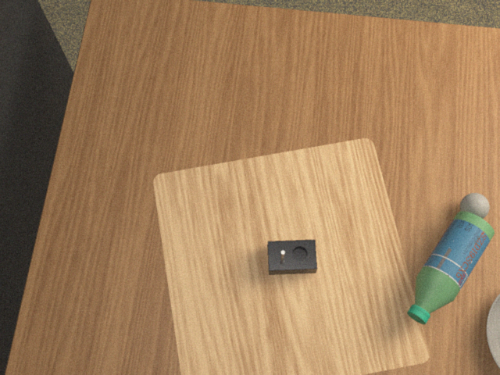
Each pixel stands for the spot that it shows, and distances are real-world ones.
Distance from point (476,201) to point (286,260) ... 295 mm
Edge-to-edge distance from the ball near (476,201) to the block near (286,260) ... 226 mm
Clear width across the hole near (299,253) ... 22 mm
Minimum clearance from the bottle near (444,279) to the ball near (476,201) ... 6 mm
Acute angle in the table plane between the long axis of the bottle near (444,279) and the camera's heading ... 37 degrees
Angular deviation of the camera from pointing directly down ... 20 degrees
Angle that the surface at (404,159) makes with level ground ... 0 degrees
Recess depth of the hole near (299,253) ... 15 mm
